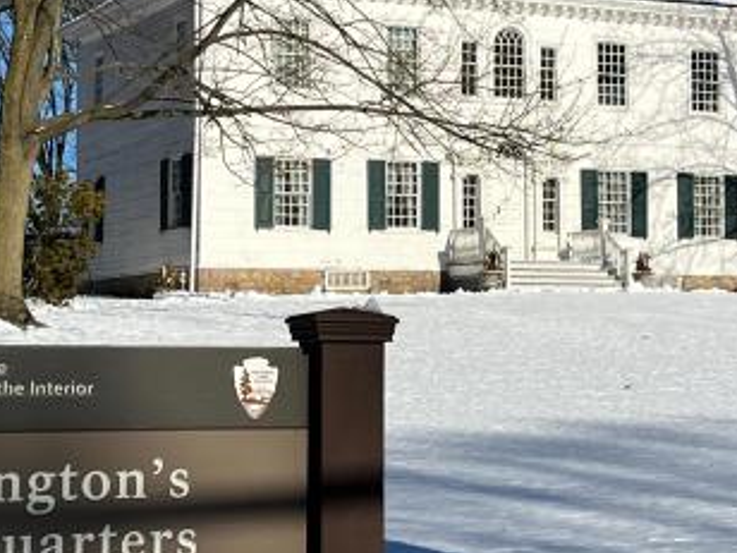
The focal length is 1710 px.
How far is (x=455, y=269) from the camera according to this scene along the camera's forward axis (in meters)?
33.2

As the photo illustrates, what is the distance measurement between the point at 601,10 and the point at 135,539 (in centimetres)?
3184

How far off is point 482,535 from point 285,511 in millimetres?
4976

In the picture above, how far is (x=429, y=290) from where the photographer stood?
33.7 metres

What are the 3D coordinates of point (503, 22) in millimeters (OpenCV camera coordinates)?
(2740, -5144, 34497)

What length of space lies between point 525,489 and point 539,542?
212 cm

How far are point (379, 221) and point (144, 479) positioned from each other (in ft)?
93.4

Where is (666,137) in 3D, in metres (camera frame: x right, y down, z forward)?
(6.32, -2.95, 36.03)

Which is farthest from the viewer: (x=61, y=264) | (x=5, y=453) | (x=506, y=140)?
(x=61, y=264)

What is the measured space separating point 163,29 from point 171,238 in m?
4.33

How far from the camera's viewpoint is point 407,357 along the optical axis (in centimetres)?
2007

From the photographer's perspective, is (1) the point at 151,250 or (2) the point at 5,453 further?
(1) the point at 151,250

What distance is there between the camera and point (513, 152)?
1984 cm

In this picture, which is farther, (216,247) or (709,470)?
(216,247)

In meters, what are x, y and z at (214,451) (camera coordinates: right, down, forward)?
(-0.43, 0.48, 4.78)

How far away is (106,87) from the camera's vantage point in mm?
37135

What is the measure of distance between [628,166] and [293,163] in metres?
7.51

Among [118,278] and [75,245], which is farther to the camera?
[118,278]

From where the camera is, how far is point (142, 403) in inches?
185

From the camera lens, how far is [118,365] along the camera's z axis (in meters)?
4.69

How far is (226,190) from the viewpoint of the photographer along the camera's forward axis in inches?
1271

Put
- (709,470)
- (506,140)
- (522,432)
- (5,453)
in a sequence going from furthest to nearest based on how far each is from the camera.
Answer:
(506,140) > (522,432) > (709,470) > (5,453)

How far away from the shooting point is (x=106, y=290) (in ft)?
122
